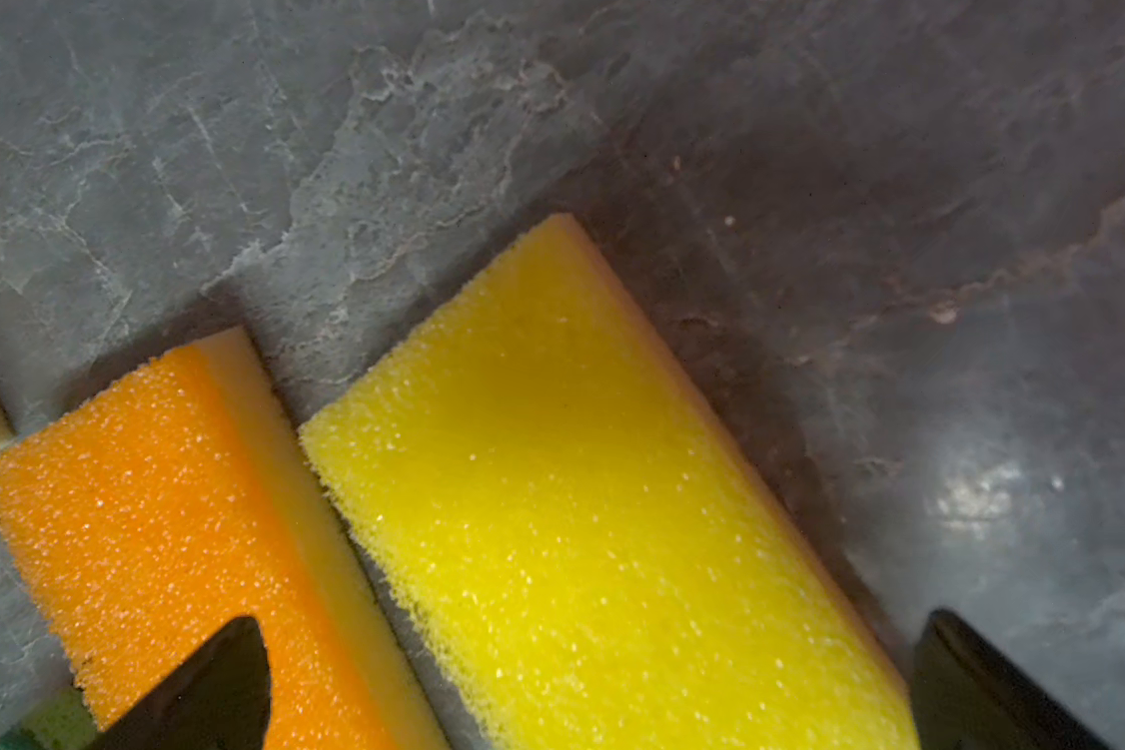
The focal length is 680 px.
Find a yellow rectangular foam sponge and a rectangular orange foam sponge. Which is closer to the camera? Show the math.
Yellow rectangular foam sponge: pixel (675, 677), depth: about 12.4 cm
Rectangular orange foam sponge: pixel (163, 514), depth: about 14.5 cm
Compare the depths: 12.4 < 14.5
Closer: yellow rectangular foam sponge
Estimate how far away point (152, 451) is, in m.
0.143
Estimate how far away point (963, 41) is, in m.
0.114
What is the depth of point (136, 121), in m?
0.155
